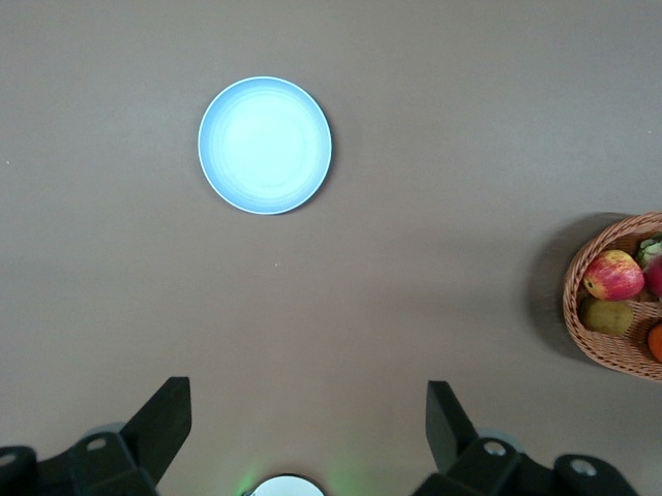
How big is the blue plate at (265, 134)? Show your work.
Real span ≈ 20.0 cm
Edges: (265, 76), (265, 214)
Apparent span = 214 − 76 = 138 px
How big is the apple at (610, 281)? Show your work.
Real span ≈ 7.1 cm
Edges: (595, 297), (633, 259)
Apparent span = √((633 − 595)² + (297 − 259)²) = 54 px
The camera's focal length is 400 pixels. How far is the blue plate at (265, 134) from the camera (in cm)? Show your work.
Distance = focal length × real span ÷ apparent span = 400 × 20.0 ÷ 138 = 58.0 cm
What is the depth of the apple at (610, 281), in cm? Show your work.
Distance = focal length × real span ÷ apparent span = 400 × 7.1 ÷ 54 = 52.6 cm
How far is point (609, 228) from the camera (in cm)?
56.2
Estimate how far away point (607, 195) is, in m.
0.617
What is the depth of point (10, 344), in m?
0.686
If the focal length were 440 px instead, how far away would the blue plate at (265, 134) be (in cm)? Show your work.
Distance = focal length × real span ÷ apparent span = 440 × 20.0 ÷ 138 = 63.8 cm
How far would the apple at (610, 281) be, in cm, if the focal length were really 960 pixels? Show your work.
Distance = focal length × real span ÷ apparent span = 960 × 7.1 ÷ 54 = 126.2 cm
